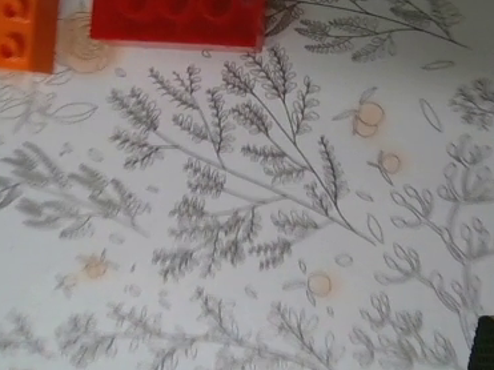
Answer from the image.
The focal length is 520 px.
Question: To move the orange brick at x=11, y=9 toward the frame edge it is already nearest, should the wrist yaw right or left?
Answer: right

Question: Imagine wiping the image blank with a sideways stroke beginning at the right border. Does the orange brick at x=11, y=9 vanish ahead of the centre point?
Answer: no

